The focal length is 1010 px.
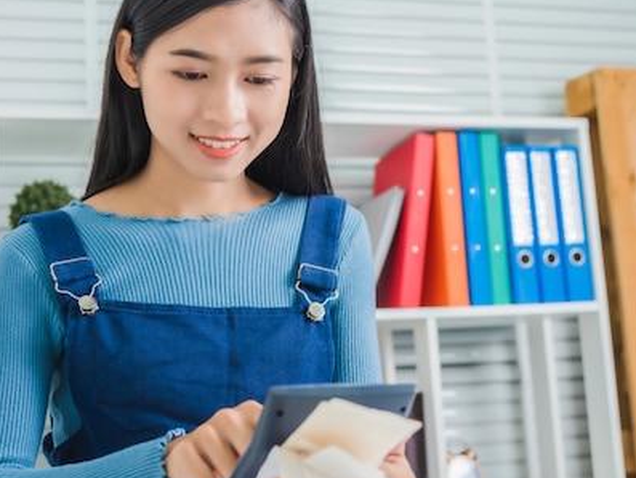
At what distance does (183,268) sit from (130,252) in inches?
2.8

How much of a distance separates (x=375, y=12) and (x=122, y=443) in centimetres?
179

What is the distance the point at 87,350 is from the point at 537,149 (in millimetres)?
1493

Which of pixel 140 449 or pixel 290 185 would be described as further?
pixel 290 185

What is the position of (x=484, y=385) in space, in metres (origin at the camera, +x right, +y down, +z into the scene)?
(0.43, 0.38, 2.61)

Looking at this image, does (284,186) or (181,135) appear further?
(284,186)

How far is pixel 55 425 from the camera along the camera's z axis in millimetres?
1270

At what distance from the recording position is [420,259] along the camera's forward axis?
2296mm

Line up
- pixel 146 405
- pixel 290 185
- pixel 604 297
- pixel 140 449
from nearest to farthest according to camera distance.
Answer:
pixel 140 449
pixel 146 405
pixel 290 185
pixel 604 297

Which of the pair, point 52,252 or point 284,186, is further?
point 284,186

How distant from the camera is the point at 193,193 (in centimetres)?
136

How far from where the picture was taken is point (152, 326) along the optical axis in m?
1.22

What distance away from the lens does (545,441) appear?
252cm

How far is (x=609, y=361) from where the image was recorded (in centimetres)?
241

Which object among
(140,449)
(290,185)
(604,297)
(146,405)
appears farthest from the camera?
(604,297)

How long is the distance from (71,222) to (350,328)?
38cm

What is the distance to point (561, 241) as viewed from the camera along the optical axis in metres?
2.39

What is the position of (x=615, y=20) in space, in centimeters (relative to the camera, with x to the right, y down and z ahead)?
(86, -64, 295)

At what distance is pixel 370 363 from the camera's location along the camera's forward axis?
1.31 m

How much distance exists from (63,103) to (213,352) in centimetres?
139

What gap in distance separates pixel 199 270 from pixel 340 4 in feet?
5.06

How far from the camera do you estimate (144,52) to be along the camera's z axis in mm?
1242

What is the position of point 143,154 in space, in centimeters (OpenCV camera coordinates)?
(-24, -12, 139)
